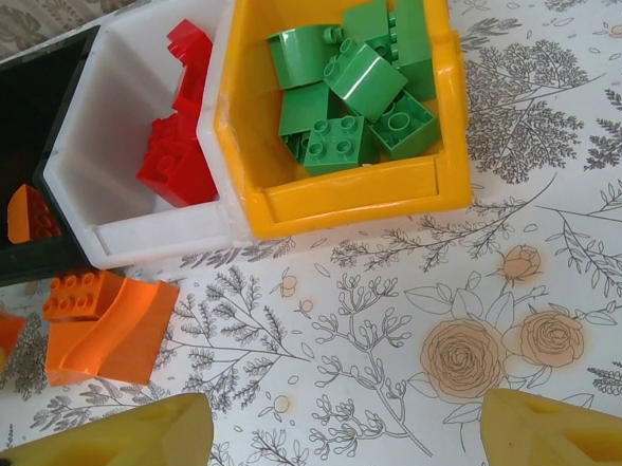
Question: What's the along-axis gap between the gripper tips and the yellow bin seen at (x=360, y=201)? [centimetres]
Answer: 13.5 cm

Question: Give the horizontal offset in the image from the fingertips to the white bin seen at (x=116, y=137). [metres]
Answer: Left by 0.159 m

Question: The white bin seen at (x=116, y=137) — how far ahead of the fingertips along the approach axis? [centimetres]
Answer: 23.0 cm

